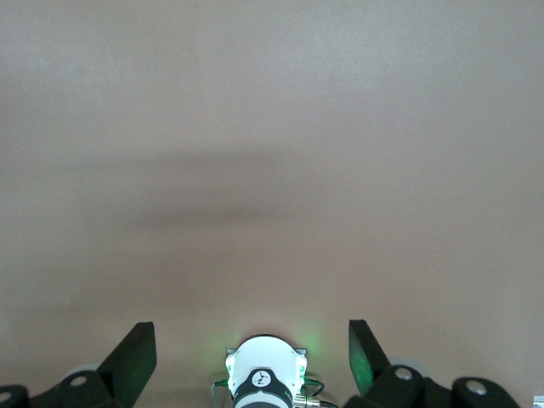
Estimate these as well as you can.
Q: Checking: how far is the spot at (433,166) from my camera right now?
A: 616 mm.
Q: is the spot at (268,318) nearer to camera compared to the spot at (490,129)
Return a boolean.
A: False
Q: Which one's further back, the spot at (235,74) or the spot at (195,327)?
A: The spot at (195,327).
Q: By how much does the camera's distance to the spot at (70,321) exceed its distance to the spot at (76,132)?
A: 150 mm.
